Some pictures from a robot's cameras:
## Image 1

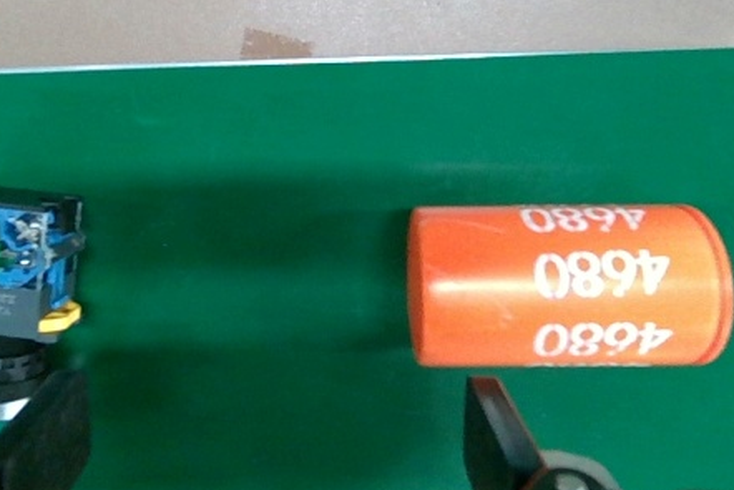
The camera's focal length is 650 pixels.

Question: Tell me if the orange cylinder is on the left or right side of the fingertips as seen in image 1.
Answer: right

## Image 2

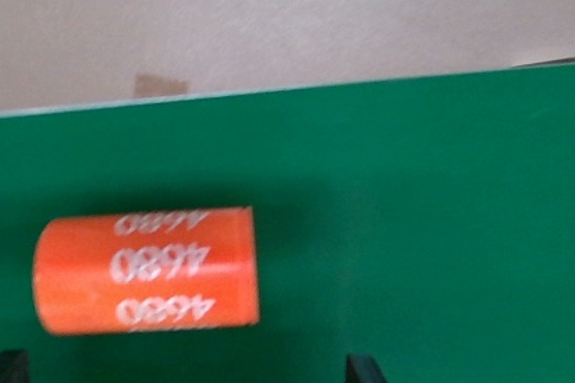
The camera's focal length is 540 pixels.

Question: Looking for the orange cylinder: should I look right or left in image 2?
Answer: left

